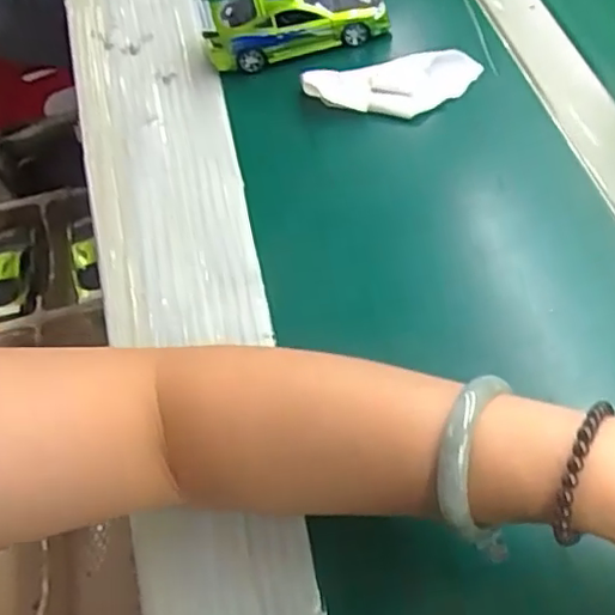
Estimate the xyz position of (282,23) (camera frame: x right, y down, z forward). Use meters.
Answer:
(-0.014, -0.196, 0.506)

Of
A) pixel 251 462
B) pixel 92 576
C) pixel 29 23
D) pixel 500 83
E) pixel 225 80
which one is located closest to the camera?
pixel 251 462

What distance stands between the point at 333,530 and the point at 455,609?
0.065 metres

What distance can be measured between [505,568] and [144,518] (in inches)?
6.53

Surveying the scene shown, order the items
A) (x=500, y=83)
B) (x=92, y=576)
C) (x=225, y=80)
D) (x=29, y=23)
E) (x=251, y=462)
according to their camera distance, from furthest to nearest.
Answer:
(x=29, y=23) → (x=92, y=576) → (x=225, y=80) → (x=500, y=83) → (x=251, y=462)

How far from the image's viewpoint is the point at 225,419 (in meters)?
0.299

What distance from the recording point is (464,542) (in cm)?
31.5

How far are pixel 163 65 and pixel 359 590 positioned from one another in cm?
40.8

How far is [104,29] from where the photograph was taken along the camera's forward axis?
593 mm

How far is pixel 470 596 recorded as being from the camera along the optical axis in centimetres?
30.7

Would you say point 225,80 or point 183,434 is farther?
point 225,80

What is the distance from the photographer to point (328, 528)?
32.4 cm

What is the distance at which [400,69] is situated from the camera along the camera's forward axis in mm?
479

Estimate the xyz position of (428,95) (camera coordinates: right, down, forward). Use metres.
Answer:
(0.084, -0.143, 0.479)

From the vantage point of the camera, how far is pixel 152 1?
60.1 centimetres

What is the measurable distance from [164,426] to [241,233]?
16.8 cm

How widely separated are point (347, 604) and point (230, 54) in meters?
0.374

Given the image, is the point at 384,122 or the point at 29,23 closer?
the point at 384,122

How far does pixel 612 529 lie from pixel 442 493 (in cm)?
6.1

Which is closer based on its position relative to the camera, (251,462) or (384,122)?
(251,462)

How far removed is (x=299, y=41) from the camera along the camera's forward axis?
514 mm

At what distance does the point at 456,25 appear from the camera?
59.1cm

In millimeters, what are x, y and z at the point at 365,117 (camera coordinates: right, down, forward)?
(41, -128, 484)
